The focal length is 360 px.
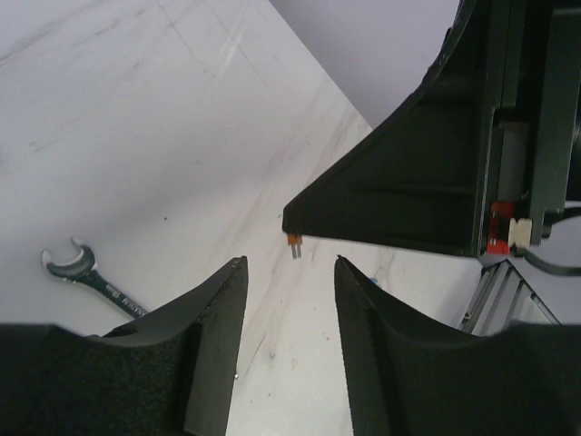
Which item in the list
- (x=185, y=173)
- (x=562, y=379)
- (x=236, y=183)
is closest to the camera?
(x=562, y=379)

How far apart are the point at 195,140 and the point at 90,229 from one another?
0.154 metres

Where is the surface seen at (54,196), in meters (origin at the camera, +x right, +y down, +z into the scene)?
(-0.189, -0.018, 0.282)

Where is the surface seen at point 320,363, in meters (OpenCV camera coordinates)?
(0.028, 0.137, 0.336)

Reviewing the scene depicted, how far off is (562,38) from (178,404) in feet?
0.489

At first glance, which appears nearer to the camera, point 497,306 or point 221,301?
point 221,301

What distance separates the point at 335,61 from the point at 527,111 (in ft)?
2.003

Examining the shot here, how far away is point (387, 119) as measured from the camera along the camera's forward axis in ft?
0.468

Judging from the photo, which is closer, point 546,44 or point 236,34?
point 546,44

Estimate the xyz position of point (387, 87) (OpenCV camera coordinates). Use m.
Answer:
(0.172, -0.235, 0.630)

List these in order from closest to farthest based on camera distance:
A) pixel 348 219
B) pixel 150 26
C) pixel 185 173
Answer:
pixel 348 219
pixel 185 173
pixel 150 26

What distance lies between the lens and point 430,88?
13.3 cm

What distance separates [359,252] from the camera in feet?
1.451

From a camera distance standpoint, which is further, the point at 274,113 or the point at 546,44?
the point at 274,113

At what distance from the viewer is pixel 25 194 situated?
27.1cm

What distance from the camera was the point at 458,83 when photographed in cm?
13.0

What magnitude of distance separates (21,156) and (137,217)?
0.100 metres

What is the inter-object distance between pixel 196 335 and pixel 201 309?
0.010 metres

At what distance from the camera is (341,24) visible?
64.2 centimetres

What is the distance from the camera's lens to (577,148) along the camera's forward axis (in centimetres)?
12.4

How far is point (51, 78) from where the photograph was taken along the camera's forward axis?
1.089 feet

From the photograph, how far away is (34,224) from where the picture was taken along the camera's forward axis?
264 millimetres

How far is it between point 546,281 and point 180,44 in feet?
2.314
